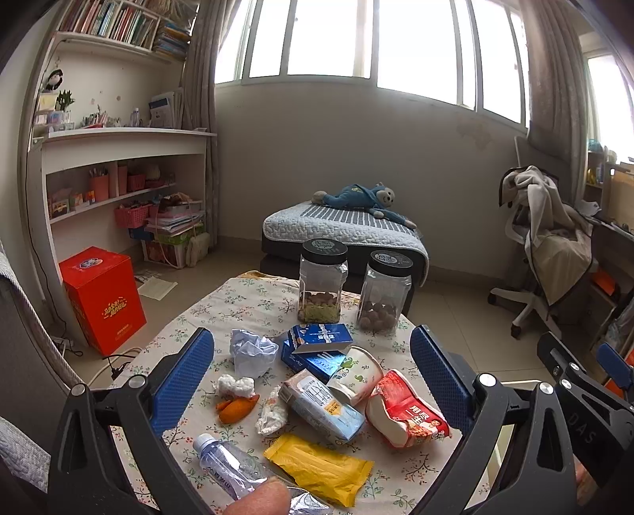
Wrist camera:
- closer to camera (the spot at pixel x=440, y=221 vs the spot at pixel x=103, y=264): spot at pixel x=103, y=264
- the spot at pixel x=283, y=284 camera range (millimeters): 630
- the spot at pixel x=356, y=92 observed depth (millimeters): 1063
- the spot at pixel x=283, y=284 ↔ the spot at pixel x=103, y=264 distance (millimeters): 636
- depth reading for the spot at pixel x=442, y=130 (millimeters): 1050
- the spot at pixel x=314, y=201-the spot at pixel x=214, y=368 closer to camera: spot at pixel x=214, y=368
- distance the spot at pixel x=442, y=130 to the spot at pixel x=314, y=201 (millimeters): 826
